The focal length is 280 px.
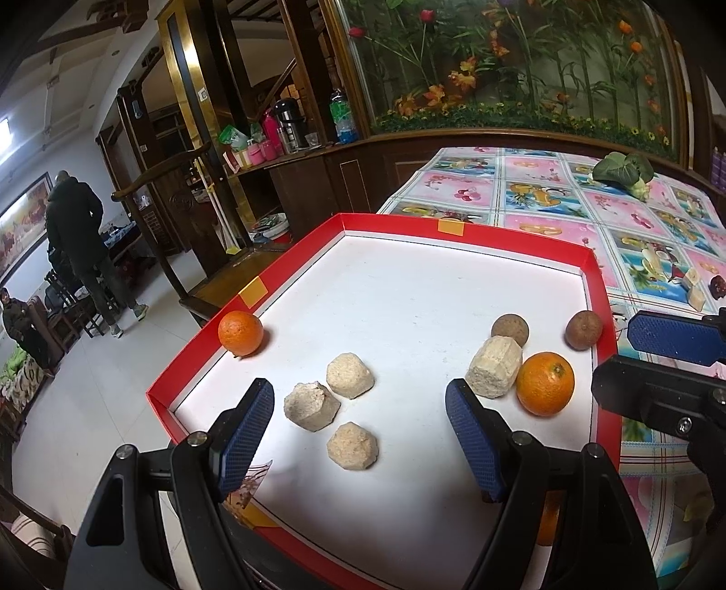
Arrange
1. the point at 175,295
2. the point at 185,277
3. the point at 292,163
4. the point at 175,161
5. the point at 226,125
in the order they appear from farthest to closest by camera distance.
the point at 185,277, the point at 175,295, the point at 226,125, the point at 292,163, the point at 175,161

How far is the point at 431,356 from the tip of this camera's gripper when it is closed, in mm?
52

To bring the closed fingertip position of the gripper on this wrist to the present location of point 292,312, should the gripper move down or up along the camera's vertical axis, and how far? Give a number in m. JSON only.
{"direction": "up", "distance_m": 0.031}

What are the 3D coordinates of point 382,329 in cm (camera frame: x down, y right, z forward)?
(1.4, 1.5, 18.6)

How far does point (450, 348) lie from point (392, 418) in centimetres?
5.6

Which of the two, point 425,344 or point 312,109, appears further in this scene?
point 312,109

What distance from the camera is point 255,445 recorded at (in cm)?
8.9

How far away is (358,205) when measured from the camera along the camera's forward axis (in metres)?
1.48

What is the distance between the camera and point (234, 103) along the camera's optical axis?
1473 mm

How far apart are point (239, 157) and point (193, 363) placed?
183.2 centimetres

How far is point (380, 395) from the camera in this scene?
14.8cm

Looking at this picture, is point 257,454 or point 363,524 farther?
point 257,454

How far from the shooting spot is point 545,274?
19.5 centimetres

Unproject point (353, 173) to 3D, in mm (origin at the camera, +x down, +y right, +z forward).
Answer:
(-708, -34, 1362)

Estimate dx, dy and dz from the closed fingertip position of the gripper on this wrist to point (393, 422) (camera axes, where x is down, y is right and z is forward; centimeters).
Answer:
(2.4, 1.7, 0.3)

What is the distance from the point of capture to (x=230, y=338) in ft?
0.58

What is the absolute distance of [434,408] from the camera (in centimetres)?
13.4

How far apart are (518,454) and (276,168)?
5.554ft

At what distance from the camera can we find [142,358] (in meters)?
1.50

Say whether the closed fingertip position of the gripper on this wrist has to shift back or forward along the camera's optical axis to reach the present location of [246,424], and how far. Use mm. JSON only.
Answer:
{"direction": "back", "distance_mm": 46}

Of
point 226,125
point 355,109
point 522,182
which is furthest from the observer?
point 226,125

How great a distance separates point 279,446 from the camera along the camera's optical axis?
13.4cm

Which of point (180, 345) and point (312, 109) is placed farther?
point (180, 345)

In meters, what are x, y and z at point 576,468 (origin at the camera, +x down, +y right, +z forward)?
(0.048, 0.065, 0.054)

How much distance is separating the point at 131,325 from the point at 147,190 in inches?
72.11

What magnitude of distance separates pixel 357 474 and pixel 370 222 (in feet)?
0.77

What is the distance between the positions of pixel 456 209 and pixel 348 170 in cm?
119.4
